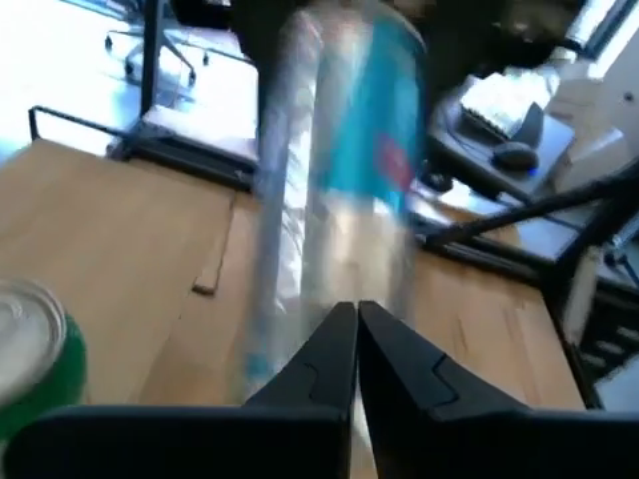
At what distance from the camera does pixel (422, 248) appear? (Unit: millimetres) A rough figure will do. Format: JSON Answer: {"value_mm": 720}
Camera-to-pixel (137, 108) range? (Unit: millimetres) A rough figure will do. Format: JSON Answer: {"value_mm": 2390}
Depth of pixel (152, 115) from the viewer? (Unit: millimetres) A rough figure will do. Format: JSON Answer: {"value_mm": 763}
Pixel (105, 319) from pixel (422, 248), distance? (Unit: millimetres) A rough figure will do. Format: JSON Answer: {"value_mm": 535}
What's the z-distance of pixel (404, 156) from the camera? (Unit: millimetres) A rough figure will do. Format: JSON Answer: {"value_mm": 150}
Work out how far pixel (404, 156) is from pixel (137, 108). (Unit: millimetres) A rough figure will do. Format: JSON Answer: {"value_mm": 2571}
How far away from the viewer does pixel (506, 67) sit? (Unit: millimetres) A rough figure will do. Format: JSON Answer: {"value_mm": 183}
